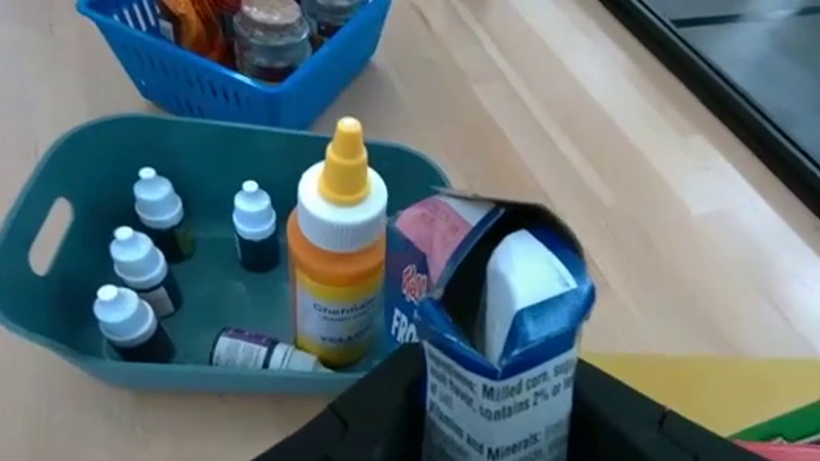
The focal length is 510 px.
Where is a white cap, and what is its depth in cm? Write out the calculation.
Position in the image: (255, 219)
Edges: (254, 181), (254, 239)
Span in pixels = 239 − 181 = 58 px
Physical span ≈ 2.5 cm
Depth = focal length × physical span / span in pixels = 510 × 2.5 / 58 = 22.0 cm
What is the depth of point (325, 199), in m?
0.151
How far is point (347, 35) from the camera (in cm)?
27.4
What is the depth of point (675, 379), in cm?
25.4
